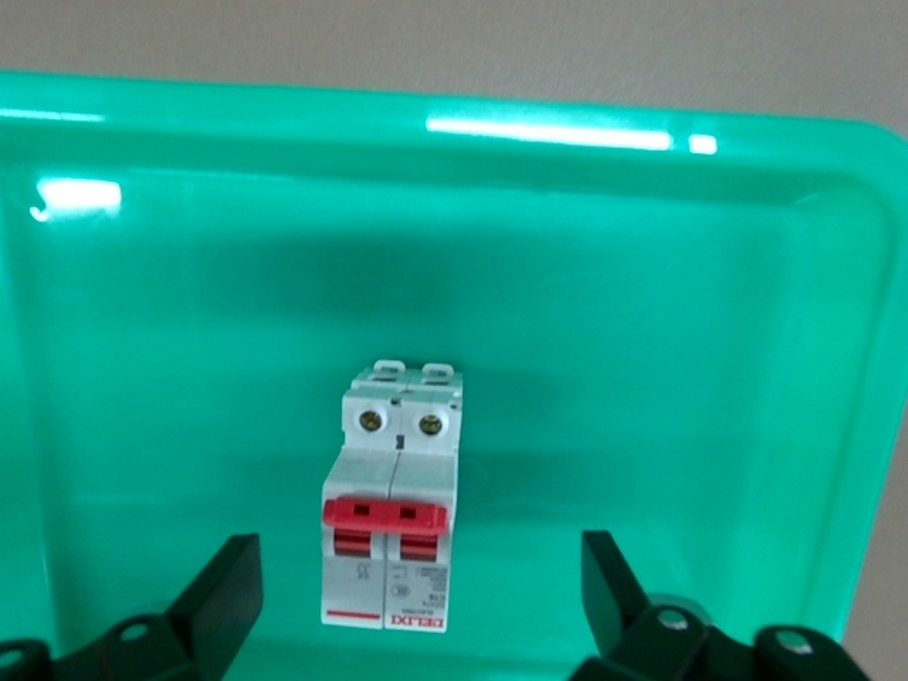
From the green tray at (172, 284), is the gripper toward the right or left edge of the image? Right.
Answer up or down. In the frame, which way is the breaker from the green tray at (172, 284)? Down.
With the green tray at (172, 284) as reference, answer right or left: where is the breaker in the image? Right.
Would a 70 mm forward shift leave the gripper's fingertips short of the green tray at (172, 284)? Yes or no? No.
